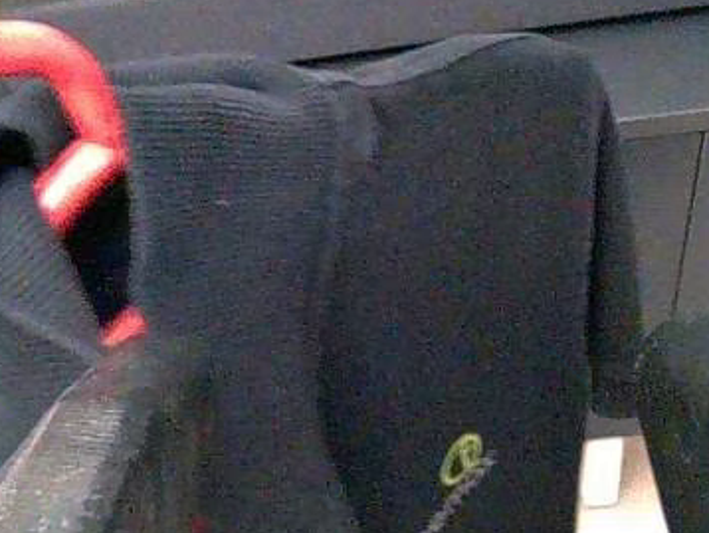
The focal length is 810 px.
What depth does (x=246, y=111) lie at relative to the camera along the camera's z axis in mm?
142

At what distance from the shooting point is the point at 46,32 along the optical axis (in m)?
0.119

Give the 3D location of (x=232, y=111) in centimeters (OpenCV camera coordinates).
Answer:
(-2.1, -2.6, 14.0)

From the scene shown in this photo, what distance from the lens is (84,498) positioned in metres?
0.063

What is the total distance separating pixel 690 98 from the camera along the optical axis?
561 mm

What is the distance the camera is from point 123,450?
0.067 metres

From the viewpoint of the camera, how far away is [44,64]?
118 mm

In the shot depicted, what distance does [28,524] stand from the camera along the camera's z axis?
0.202 ft

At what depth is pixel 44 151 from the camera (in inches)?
4.95

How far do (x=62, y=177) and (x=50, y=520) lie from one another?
75 mm

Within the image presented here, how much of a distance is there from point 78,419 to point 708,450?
0.060m

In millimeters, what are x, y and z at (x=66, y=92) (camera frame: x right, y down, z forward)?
(-43, -26, 122)

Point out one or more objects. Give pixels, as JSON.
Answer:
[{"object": "dark shirt", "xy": [387, 345]}]
